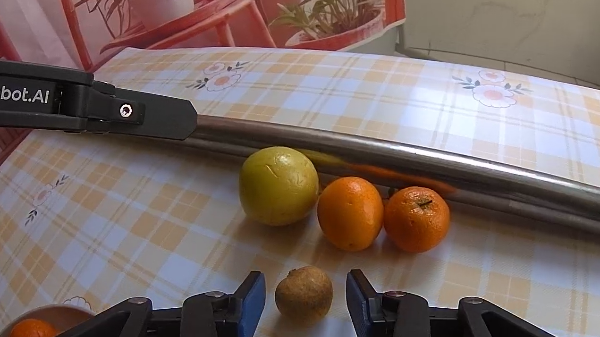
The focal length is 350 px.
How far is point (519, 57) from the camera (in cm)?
106.2
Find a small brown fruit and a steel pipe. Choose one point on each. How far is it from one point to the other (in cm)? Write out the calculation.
Small brown fruit: at (304, 294), depth ~ 16.1 cm
Steel pipe: at (486, 167), depth ~ 17.7 cm
Difference in the image plane ~ 11.8 cm
Depth difference = 17.7 - 16.1 = 1.6 cm
Distance = sqrt(difference in the image plane**2 + depth difference**2) = sqrt(11.8**2 + 1.6**2) = 11.9 cm
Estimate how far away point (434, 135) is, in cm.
24.3
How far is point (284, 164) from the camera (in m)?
0.193
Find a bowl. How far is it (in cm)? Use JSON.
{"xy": [46, 313], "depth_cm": 17.0}
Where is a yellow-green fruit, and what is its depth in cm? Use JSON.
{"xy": [278, 185], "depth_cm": 19.1}
